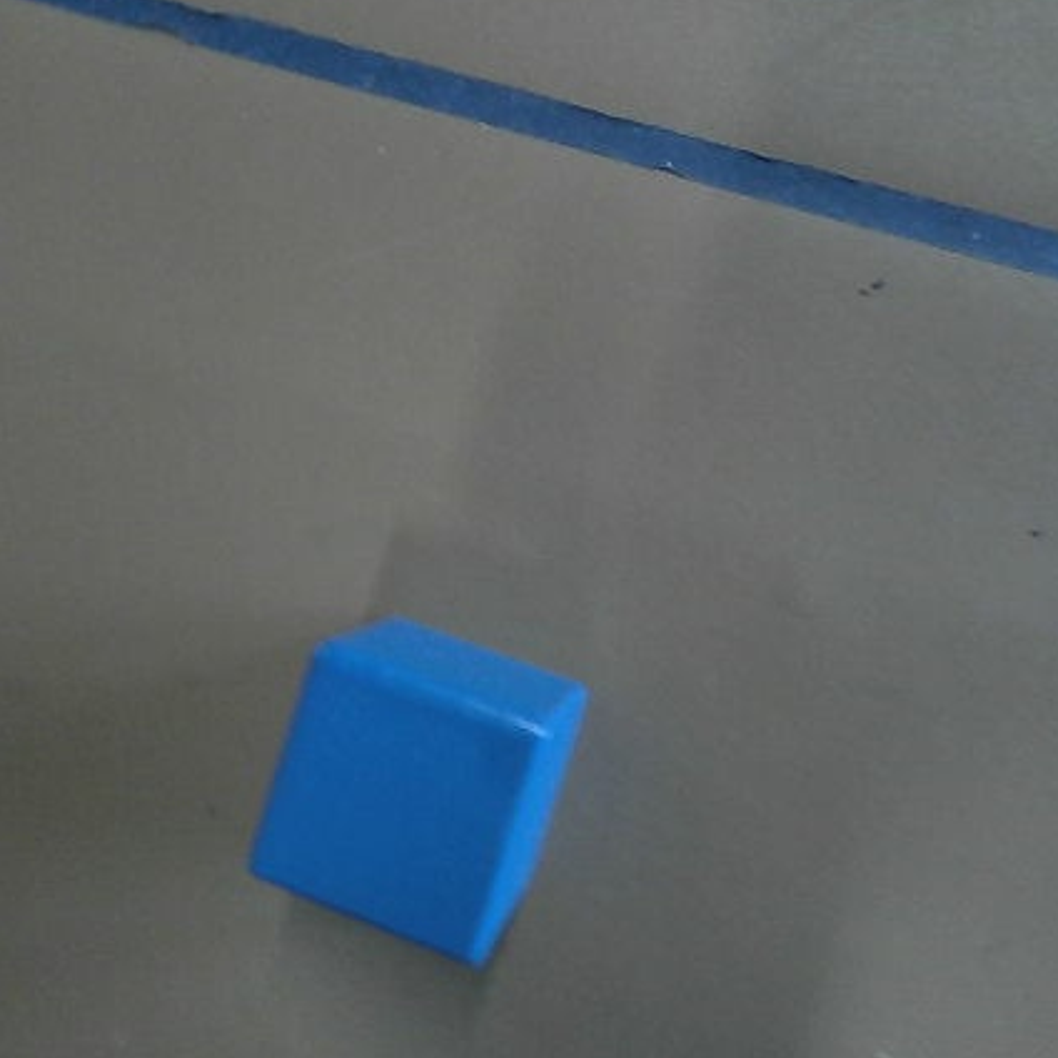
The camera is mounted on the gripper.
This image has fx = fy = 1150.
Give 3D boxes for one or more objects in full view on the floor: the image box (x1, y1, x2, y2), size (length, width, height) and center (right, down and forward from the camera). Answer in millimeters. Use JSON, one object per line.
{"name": "blue cube", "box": [252, 619, 586, 966], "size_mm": [52, 51, 52], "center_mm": [-19, 50, 252]}

